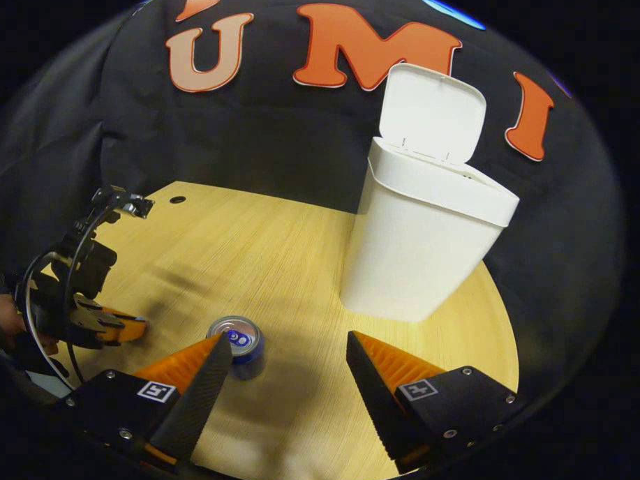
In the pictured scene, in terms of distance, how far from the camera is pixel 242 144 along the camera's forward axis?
0.533 metres

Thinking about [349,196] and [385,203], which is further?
[349,196]

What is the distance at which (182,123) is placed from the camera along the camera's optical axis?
19.47 inches

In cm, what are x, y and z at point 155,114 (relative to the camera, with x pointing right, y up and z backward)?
(-49.0, 45.8, -44.4)

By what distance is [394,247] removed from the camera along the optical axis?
27.9 centimetres

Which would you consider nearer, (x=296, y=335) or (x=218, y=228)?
(x=296, y=335)

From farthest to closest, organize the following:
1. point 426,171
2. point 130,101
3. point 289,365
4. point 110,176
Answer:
1. point 110,176
2. point 130,101
3. point 289,365
4. point 426,171

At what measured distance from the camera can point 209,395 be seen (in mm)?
77

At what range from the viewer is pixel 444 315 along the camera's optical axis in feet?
1.271

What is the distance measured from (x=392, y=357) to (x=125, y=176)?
90.3 centimetres

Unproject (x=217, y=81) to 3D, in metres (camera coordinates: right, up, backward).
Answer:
(-0.233, 0.458, -0.374)

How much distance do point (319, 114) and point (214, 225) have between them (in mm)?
398

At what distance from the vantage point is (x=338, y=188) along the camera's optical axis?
57.2cm

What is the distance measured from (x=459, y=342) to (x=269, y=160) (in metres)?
0.663

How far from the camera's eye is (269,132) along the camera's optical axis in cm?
49.0

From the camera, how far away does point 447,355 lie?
0.308 m

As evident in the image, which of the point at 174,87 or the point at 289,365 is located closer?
the point at 289,365

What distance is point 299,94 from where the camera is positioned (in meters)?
0.392

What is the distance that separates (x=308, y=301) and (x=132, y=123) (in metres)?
0.790

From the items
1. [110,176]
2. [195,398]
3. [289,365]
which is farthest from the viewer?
[110,176]

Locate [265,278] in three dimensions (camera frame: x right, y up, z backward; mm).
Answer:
(-102, -82, -407)

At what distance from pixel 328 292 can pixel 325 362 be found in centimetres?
14.9

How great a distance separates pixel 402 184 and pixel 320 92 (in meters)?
0.337
